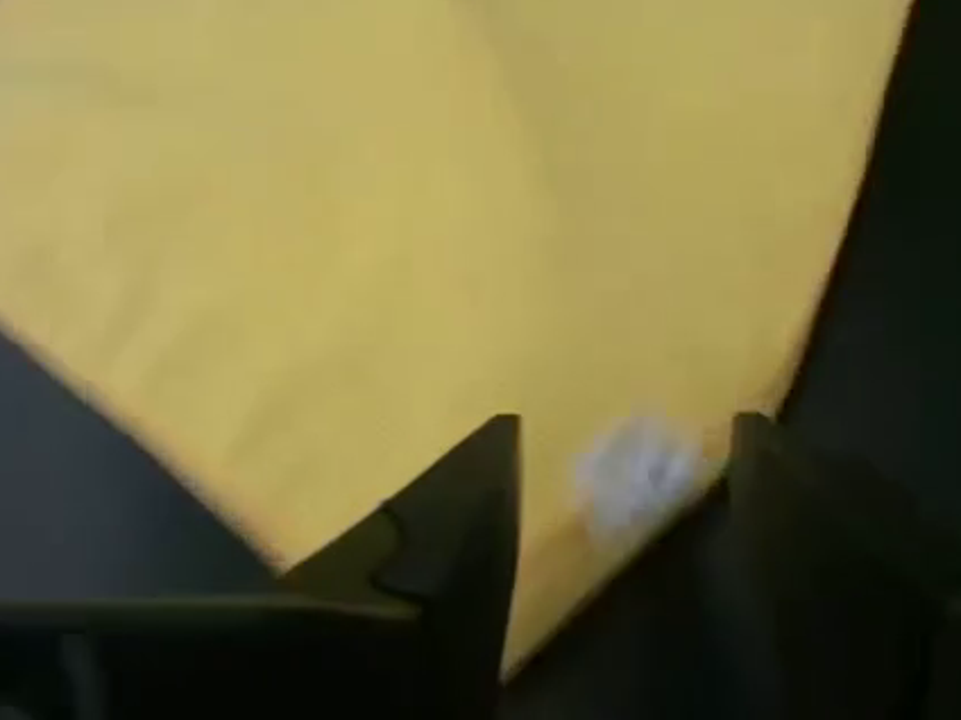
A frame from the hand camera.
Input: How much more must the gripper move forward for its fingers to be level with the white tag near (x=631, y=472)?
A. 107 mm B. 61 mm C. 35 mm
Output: C
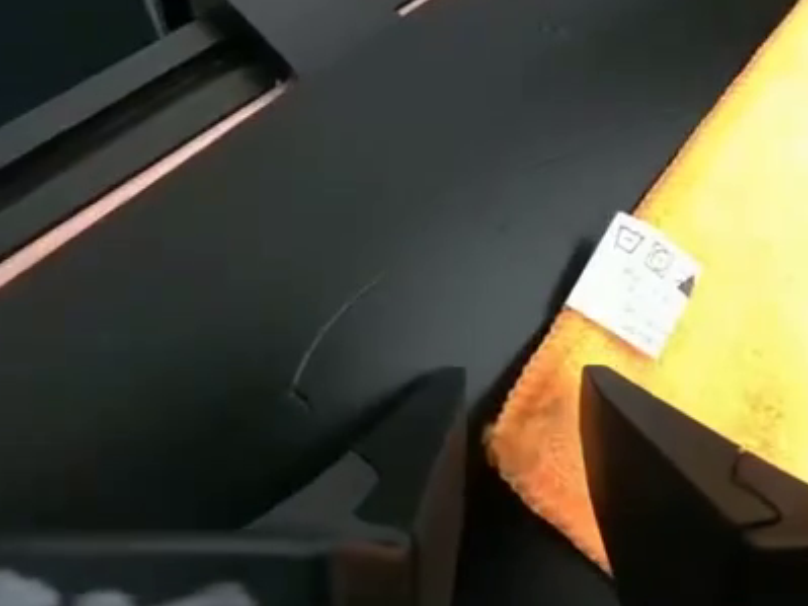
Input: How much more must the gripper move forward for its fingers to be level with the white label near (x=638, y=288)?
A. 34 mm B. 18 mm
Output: B
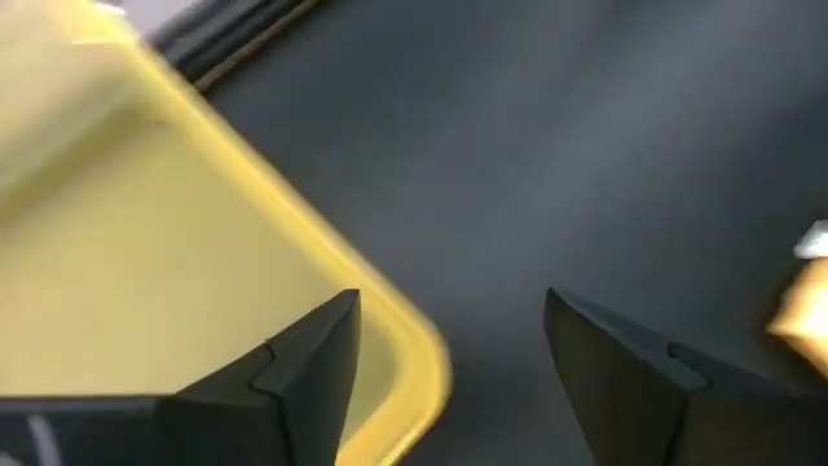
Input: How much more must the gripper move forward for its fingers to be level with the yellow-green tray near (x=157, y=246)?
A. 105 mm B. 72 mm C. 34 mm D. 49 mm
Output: B
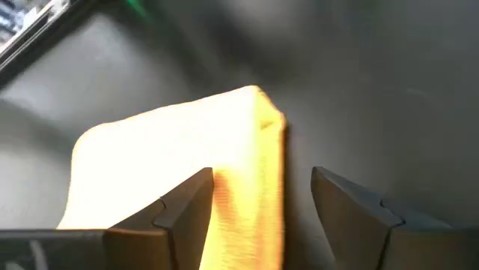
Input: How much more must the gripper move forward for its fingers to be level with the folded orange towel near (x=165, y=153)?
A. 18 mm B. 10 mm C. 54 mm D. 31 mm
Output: D
